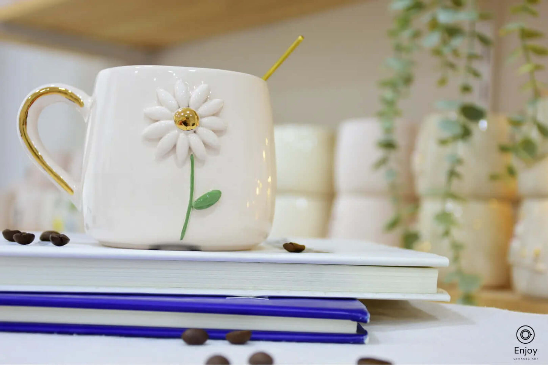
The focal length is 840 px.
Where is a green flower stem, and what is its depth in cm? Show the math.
Pixel: (189, 199)
Endpoints: (182, 239), (193, 155)
Size in the image = √((193 - 182)² + (239 - 155)²) = 85 px
Physical size ≈ 3.9 cm
Depth = focal length · physical size / size in the image = 840 · 3.9 / 85 = 38.5 cm
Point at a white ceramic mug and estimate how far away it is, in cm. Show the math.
Pixel: (167, 155)
Endpoints: (17, 125), (274, 179)
Size in the image = √((274 - 17)² + (179 - 125)²) = 263 px
Physical size ≈ 12.1 cm
Depth = focal length · physical size / size in the image = 840 · 12.1 / 263 = 38.6 cm
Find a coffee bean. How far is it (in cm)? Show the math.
Pixel: (372, 362)
Endpoints: (358, 361), (391, 362)
Size in the image = √((391 - 358)² + (362 - 361)²) = 33 px
Physical size ≈ 1.3 cm
Depth = focal length · physical size / size in the image = 840 · 1.3 / 33 = 33.1 cm
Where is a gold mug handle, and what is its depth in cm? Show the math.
Pixel: (33, 136)
Endpoints: (46, 85), (76, 206)
Size in the image = √((76 - 46)² + (206 - 85)²) = 125 px
Physical size ≈ 6.2 cm
Depth = focal length · physical size / size in the image = 840 · 6.2 / 125 = 41.7 cm
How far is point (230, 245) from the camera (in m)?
0.391
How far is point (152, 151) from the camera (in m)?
0.383
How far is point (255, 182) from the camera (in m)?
0.397
